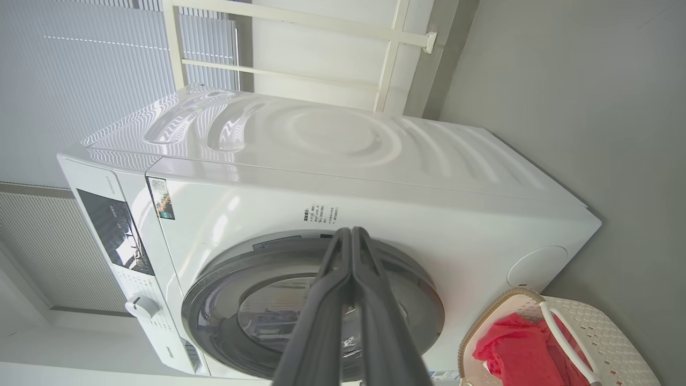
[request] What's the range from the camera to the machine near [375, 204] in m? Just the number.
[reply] 0.381
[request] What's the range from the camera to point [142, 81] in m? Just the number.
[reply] 1.251
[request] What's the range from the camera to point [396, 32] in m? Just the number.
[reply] 1.085
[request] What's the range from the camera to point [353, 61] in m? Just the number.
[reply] 1.229
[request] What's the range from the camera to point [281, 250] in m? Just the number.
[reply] 0.380
